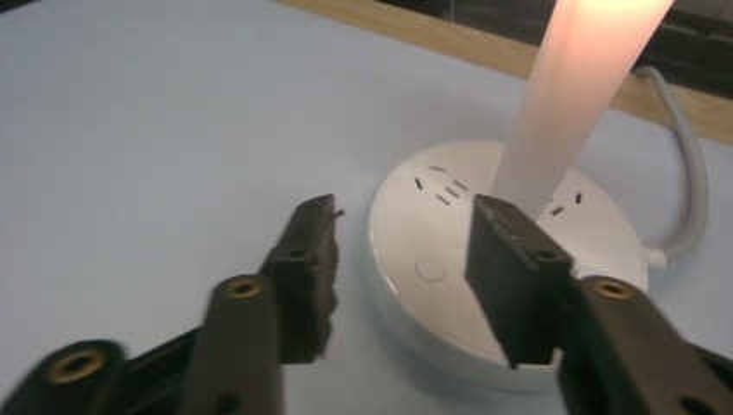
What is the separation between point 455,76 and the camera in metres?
0.287

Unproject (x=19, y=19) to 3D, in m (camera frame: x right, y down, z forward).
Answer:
(-0.314, -0.170, 0.340)

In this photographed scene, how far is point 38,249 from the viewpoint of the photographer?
18.8cm

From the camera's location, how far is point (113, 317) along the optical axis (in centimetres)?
16.6

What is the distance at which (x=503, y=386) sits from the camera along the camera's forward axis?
0.138m

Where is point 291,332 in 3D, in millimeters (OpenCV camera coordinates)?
(-15, 25, 76)

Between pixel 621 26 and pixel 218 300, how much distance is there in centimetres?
10.4

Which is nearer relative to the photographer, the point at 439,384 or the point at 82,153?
the point at 439,384

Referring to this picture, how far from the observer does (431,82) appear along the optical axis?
0.282 metres

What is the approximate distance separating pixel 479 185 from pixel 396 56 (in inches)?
6.85

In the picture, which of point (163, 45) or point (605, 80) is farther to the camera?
point (163, 45)

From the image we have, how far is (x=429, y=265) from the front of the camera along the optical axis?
150mm

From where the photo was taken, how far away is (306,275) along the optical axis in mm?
72

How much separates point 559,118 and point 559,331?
62mm

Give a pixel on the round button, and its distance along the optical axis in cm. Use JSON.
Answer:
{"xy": [429, 267], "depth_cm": 14.9}

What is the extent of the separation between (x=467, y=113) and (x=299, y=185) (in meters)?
0.127

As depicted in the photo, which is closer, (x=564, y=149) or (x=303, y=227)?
(x=303, y=227)

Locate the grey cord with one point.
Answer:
(697,180)

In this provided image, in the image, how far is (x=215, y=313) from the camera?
62 millimetres
